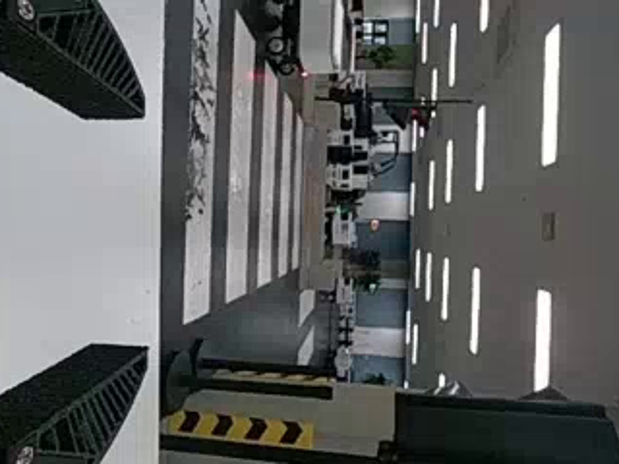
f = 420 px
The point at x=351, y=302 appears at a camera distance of 1233.7 cm.
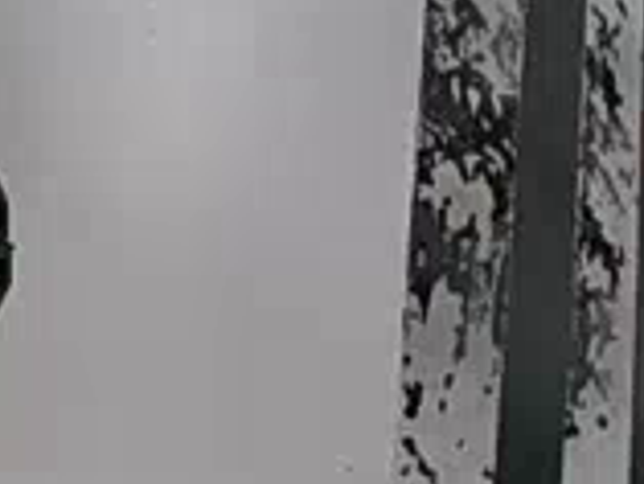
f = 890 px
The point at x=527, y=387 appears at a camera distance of 211.5 cm.
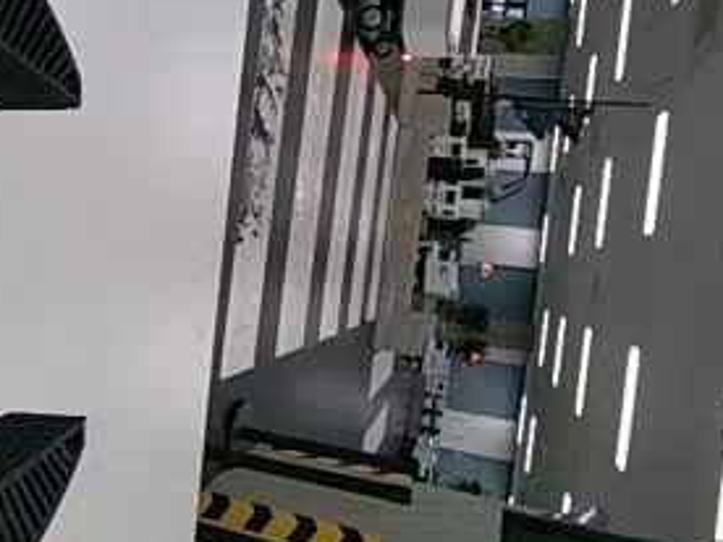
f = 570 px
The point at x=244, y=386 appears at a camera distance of 281.0 cm.
